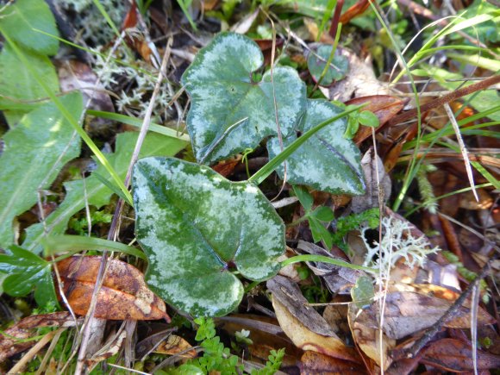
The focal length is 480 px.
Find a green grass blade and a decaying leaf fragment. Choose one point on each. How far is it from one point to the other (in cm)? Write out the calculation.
Green grass blade: pixel (294, 147), depth ≈ 17.5 cm
Decaying leaf fragment: pixel (112, 291), depth ≈ 18.7 cm
Gap in the image plane ≈ 8.8 cm
Depth gap = 18.7 - 17.5 = 1.2 cm
Distance = sqrt(gap in the image plane^2 + depth gap^2) = sqrt(8.8^2 + 1.2^2) = 8.9 cm
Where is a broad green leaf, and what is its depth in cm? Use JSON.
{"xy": [96, 185], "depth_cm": 21.3}
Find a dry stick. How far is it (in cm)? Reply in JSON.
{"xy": [276, 103], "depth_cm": 20.7}
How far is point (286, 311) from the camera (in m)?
0.193
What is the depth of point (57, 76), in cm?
23.1
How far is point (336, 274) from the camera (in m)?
0.205
